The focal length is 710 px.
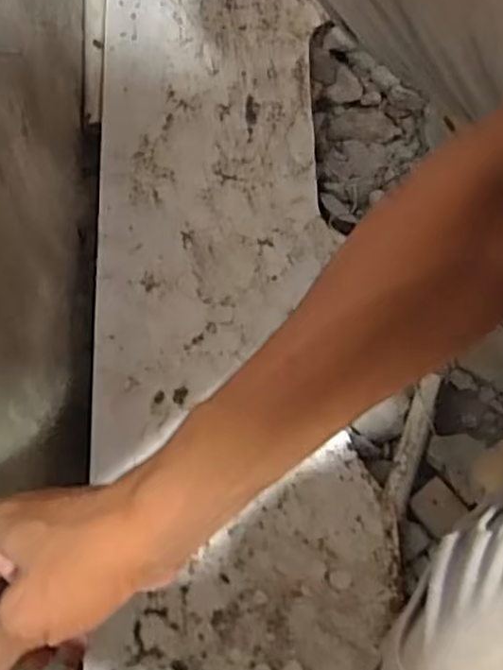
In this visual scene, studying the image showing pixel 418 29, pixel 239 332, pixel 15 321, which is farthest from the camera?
pixel 239 332

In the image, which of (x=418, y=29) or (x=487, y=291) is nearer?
(x=487, y=291)

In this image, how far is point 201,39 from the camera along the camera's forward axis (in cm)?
71.8

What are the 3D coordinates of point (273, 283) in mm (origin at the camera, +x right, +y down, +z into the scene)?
(21, -50, 659)

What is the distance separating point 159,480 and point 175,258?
0.35 meters

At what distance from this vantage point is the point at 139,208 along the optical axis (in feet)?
2.21

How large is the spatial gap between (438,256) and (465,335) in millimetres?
46

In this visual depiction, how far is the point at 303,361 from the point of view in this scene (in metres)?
0.34

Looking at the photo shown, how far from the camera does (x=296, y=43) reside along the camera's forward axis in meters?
0.71

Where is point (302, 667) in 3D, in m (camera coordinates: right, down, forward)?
(0.042, 0.249, 0.600)

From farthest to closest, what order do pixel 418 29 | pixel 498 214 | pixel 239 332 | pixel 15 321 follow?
pixel 239 332 → pixel 15 321 → pixel 418 29 → pixel 498 214

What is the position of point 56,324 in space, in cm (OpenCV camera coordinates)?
(-16.7, -1.3, 64.0)

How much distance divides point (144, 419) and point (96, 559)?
0.963 ft

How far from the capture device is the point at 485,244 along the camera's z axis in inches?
12.85

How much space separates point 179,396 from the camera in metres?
0.64

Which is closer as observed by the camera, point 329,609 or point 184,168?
point 329,609

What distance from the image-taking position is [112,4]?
71.5 centimetres

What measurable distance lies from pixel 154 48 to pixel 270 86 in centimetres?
12.8

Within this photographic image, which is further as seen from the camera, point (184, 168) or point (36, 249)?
point (184, 168)

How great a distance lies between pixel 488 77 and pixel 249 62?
0.33m

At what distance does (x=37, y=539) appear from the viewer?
35.5 cm

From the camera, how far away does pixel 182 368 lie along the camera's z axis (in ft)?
2.12
